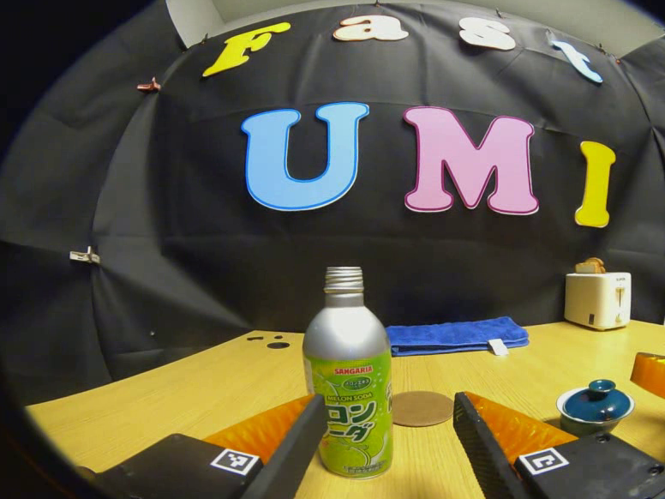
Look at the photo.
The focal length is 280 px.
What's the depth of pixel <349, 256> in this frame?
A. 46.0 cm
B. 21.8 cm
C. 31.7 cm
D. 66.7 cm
D.
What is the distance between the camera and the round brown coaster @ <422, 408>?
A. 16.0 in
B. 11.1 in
B.
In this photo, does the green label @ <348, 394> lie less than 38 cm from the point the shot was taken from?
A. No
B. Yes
B.
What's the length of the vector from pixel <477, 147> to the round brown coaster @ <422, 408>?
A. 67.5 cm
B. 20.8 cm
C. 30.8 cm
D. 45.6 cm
A.
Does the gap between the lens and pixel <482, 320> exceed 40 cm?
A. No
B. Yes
B.
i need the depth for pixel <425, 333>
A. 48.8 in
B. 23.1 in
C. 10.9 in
B.
